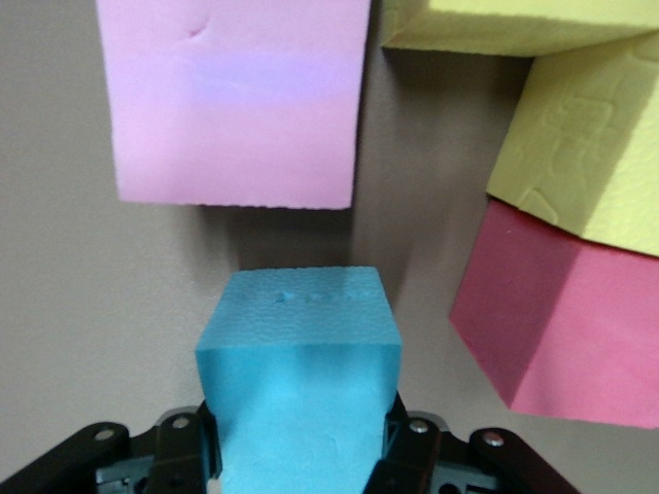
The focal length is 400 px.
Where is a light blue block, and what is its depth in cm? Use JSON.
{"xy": [299, 349], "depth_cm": 11.0}
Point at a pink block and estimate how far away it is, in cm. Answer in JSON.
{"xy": [554, 313], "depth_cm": 11.9}
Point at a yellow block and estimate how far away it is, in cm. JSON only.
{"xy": [578, 164], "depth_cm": 11.5}
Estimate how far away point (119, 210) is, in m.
0.157
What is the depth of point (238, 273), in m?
0.157
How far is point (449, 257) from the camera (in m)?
0.175
